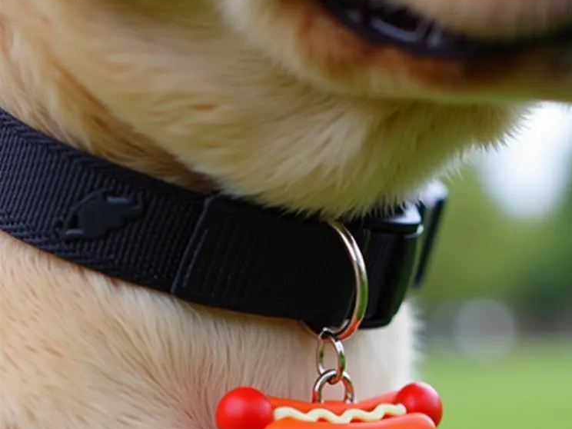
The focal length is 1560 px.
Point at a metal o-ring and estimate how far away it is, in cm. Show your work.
Pixel: (360, 284)
Edge pixels: (340, 223), (350, 334)
Size in the image = √((350 - 340)² + (334 - 223)²) = 111 px
True size ≈ 2.3 cm
Depth = focal length · true size / size in the image = 1560 · 2.3 / 111 = 32.3 cm
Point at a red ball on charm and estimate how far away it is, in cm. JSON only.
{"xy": [243, 416], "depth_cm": 30.5}
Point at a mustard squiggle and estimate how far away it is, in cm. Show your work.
Pixel: (340, 417)
Edge pixels: (273, 416), (405, 413)
Size in the image = √((405 - 273)² + (416 - 413)²) = 132 px
True size ≈ 2.6 cm
Depth = focal length · true size / size in the image = 1560 · 2.6 / 132 = 30.7 cm
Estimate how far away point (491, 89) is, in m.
0.288
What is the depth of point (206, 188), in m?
0.319
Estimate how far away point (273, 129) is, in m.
0.316
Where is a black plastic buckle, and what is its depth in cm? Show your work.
Pixel: (406, 251)
Edge pixels: (374, 328), (434, 182)
Size in the image = √((434 - 374)² + (328 - 182)²) = 158 px
True size ≈ 3.4 cm
Depth = focal length · true size / size in the image = 1560 · 3.4 / 158 = 33.6 cm
